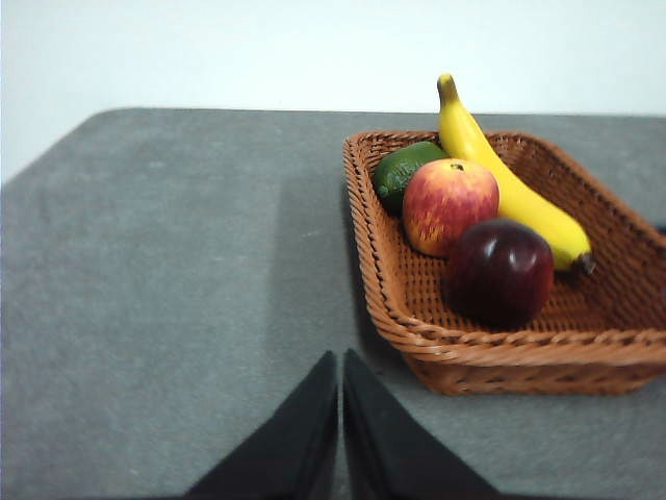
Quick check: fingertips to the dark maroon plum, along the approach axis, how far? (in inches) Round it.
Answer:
6 inches.
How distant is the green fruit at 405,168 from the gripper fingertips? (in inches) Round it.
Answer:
11 inches.
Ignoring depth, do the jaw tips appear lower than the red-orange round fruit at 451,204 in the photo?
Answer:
Yes.
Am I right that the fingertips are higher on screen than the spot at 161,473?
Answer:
Yes.
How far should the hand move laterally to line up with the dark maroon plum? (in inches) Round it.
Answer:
Right by 4 inches.
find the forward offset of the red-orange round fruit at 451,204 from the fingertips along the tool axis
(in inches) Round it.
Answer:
8 inches.
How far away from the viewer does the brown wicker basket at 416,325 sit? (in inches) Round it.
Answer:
9 inches.
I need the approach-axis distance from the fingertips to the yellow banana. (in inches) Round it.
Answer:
10 inches.
